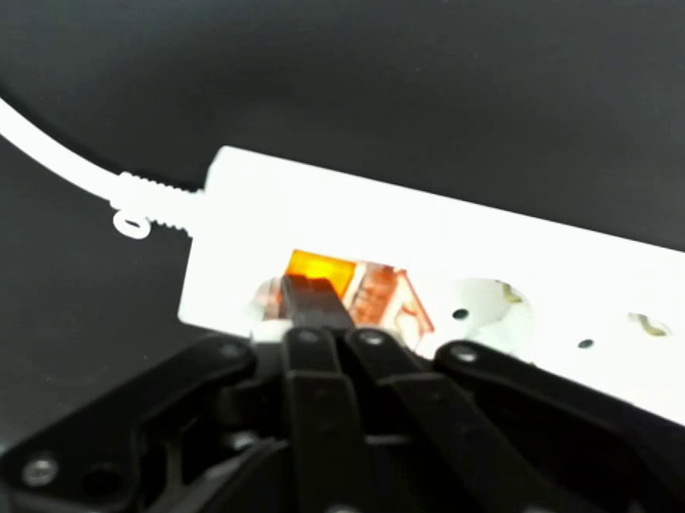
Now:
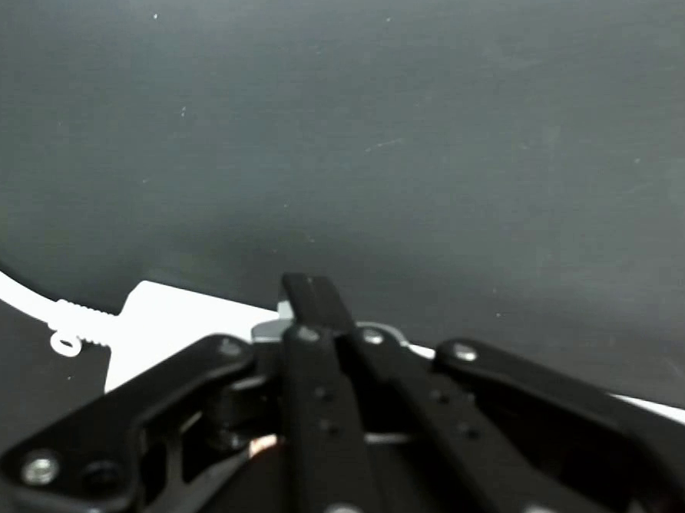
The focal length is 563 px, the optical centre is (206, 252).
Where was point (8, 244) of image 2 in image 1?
[55, 99]
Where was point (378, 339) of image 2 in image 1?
on the gripper
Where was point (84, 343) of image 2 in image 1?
[155, 225]
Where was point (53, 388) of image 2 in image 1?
[119, 272]
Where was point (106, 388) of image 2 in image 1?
[181, 274]
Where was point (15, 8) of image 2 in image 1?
out of view
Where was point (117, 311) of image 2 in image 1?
[195, 187]
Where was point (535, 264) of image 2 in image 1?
out of view
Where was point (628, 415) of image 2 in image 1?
on the gripper
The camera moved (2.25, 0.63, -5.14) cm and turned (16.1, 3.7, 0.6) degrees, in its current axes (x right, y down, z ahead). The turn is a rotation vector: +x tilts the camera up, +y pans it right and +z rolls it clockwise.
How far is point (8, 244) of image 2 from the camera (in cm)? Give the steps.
In image 1: (55, 99)
Lens distortion: small
With the camera's turn undone = (55, 99) rotated by (-16.1, -3.7, -0.6) degrees = (20, 261)
Disparity in y = 261 − 244 = 17 px
Pixels from centre = 261 − 252 = 9 px
Depth = (focal length × move down − pixels from centre × move ahead) ÷ disparity = (563 × 0.63 − 9 × (-5.14)) ÷ 17 = (354.69 − (-46.26)) ÷ 17 = 400.95 ÷ 17 = 23.6 cm
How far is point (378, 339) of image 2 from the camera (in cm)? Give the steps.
In image 1: it moves with the camera, so can't triangulate
Depth by eye ≈ 12.8 cm
